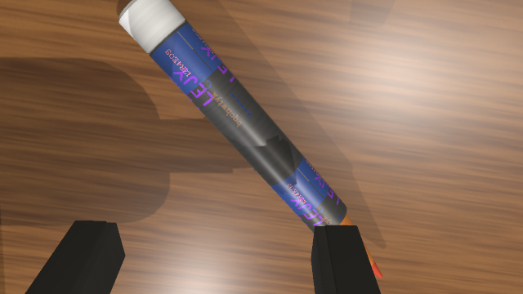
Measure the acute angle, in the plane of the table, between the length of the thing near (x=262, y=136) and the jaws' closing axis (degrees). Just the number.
50
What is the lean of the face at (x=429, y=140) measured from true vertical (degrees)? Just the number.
90
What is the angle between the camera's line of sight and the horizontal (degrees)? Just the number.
68
